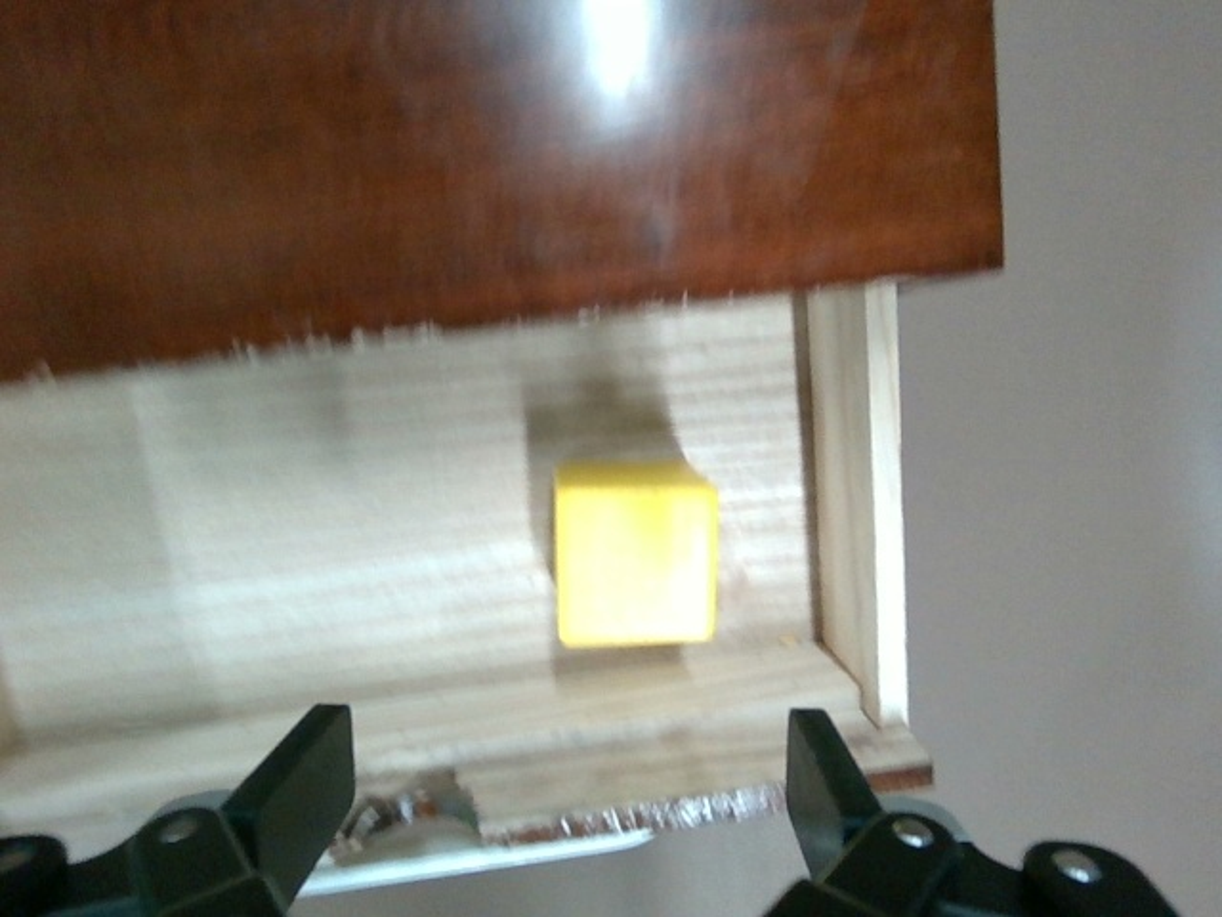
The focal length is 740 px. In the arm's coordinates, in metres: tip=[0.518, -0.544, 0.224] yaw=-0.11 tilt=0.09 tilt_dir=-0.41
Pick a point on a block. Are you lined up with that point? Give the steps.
Block: at (634, 520)
Going straight down, the gripper lands at: (564, 645)
Error right in the picture ≈ 0.022 m
Error up in the picture ≈ 0.039 m
Picture right, in the arm's axes = (cos(yaw), sin(yaw)) = (cos(-0.11), sin(-0.11)) = (0.994, -0.110)
Picture up, in the arm's axes = (-sin(yaw), cos(yaw)) = (0.110, 0.994)
Move = error right * picture right + error up * picture up = 0.022 * (0.994, -0.110) + 0.039 * (0.110, 0.994) = (0.026, 0.036) m
Target = tip + move = (0.518, -0.544) + (0.026, 0.036) = (0.544, -0.508) m
Distance to move = sqrt(0.026^2 + 0.036^2) = 0.044 m
Lined up (within 0.02 m)? 0.044 >= 0.02, so no
